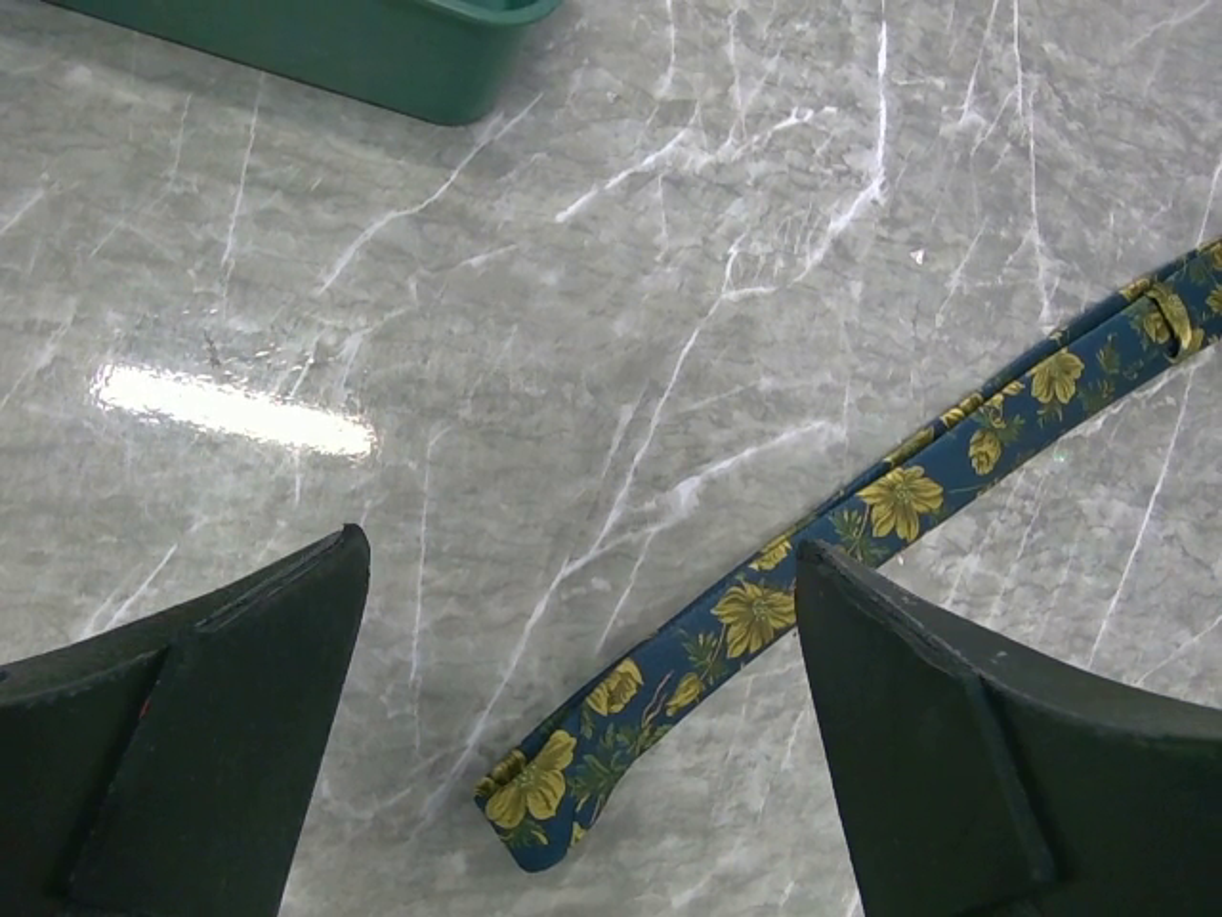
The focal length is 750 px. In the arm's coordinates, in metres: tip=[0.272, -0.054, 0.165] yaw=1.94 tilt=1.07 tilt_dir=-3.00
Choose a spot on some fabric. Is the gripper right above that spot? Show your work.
Fabric: at (548, 788)
Where the gripper would land: (447, 559)
Offset right in the image ≈ 0.033 m
Offset up in the image ≈ -0.080 m
Image right, in the arm's axes = (cos(yaw), sin(yaw)) = (cos(1.94), sin(1.94)) = (-0.361, 0.933)
Image up, in the arm's axes = (-sin(yaw), cos(yaw)) = (-0.933, -0.361)
Move = offset right × image right + offset up × image up = 0.033 × (-0.361, 0.933) + (-0.080) × (-0.933, -0.361) = (0.063, 0.060) m
New position = tip + move = (0.272, -0.054) + (0.063, 0.060) = (0.335, 0.006) m
Distance to move = √(0.063² + 0.060²) = 0.087 m
Lined up (within 0.02 m)? 0.087 ≥ 0.02, so no
